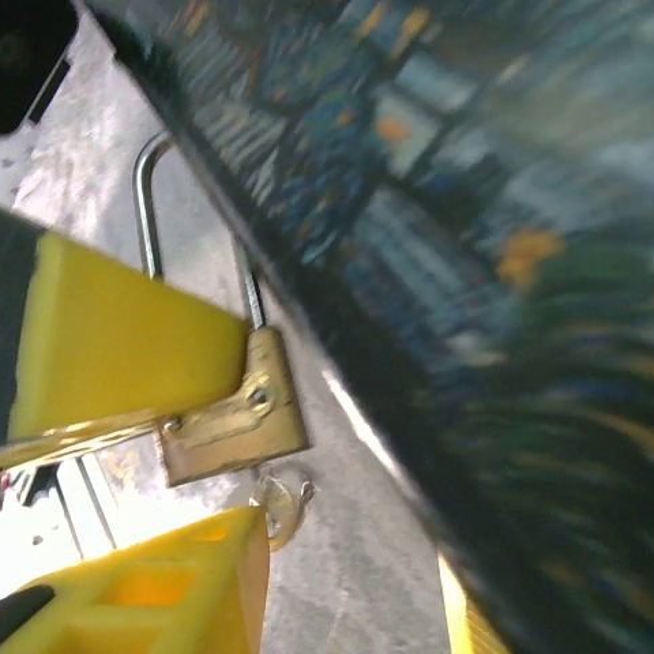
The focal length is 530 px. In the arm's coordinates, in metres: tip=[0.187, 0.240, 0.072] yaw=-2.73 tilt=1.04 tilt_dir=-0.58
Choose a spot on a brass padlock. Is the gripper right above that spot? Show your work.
Brass padlock: at (233, 409)
Going straight down, the gripper lands at: (511, 526)
Gap right in the image ≈ -0.027 m
Gap up in the image ≈ 0.025 m
Image right, in the arm's axes = (cos(yaw), sin(yaw)) = (cos(-2.73), sin(-2.73)) = (-0.916, -0.400)
Image up, in the arm's axes = (-sin(yaw), cos(yaw)) = (0.400, -0.916)
Move = gap right · image right + gap up · image up = -0.027 · (-0.916, -0.400) + 0.025 · (0.400, -0.916) = (0.035, -0.012) m
Target = tip + move = (0.187, 0.240) + (0.035, -0.012) = (0.222, 0.228) m
Distance to move = √(0.035² + (-0.012)²) = 0.037 m
Lined up (within 0.02 m)? 0.037 ≥ 0.02, so no
